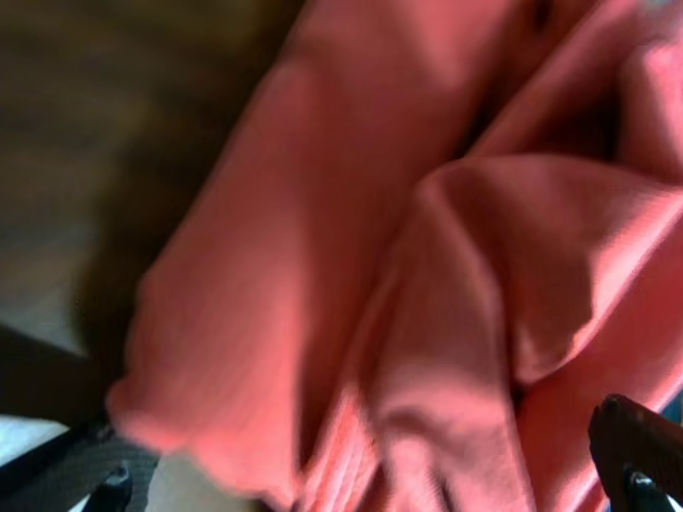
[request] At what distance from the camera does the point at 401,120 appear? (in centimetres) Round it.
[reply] The point at 401,120 sits about 10 cm away.
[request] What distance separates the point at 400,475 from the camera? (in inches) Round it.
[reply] It's roughly 4 in from the lens.
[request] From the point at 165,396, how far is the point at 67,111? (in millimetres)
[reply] Estimated: 51 mm.
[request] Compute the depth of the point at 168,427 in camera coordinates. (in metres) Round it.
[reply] Around 0.09 m.
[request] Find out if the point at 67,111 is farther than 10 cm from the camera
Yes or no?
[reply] No.
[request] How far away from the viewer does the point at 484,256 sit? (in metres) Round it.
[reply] The point at 484,256 sits about 0.09 m away.
